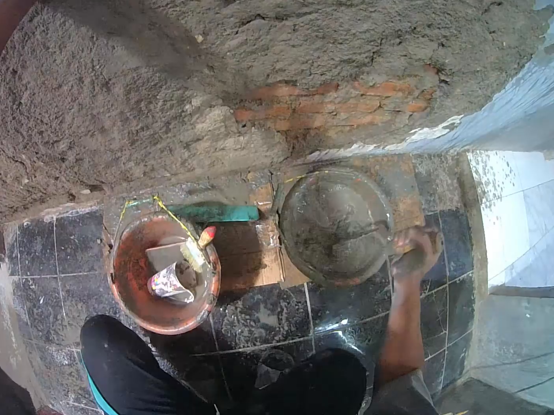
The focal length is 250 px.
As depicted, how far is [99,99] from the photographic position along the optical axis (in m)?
0.268

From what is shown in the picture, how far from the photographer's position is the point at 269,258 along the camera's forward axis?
718mm

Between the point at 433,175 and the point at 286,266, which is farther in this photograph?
the point at 433,175

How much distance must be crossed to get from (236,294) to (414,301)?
0.502m

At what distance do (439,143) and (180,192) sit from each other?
0.957m

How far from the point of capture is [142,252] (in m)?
0.598

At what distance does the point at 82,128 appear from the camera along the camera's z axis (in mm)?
318

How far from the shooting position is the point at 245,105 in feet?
1.417

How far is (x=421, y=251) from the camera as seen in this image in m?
0.364

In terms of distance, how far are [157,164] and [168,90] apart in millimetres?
296

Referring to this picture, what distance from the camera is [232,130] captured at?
0.501 m

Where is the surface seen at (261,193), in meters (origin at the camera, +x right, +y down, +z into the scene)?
(-0.047, -0.044, 0.739)

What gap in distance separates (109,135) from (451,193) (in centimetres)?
118.3

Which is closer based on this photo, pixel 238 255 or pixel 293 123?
pixel 293 123

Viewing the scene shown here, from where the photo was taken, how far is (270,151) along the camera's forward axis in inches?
24.90

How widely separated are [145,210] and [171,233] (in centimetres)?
16.4

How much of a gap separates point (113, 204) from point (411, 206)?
1.065 m

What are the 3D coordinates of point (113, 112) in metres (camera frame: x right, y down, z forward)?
(-0.264, -0.158, 0.311)

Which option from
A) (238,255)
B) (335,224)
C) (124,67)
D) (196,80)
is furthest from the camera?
(238,255)

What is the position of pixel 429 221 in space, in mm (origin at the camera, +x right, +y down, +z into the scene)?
(603, 53, 826)

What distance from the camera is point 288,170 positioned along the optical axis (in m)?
0.780

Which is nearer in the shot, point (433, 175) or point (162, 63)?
point (162, 63)

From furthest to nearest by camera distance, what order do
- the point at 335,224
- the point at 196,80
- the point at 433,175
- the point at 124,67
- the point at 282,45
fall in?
the point at 433,175, the point at 335,224, the point at 196,80, the point at 282,45, the point at 124,67
